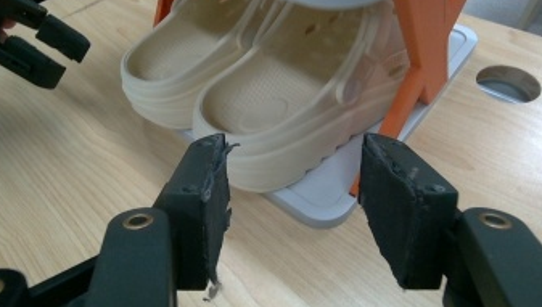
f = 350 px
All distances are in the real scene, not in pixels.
| the spot at pixel (470, 142) ↔ the spot at pixel (443, 37) distance | 4.1 inches. |
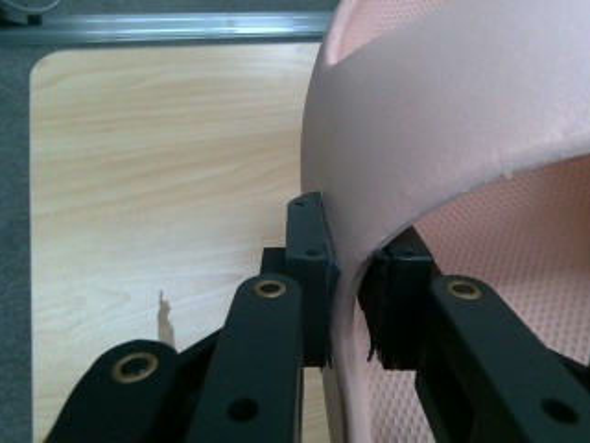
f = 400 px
| the spot at pixel (137, 183) ↔ the spot at pixel (511, 143) distance | 10.0 inches. |
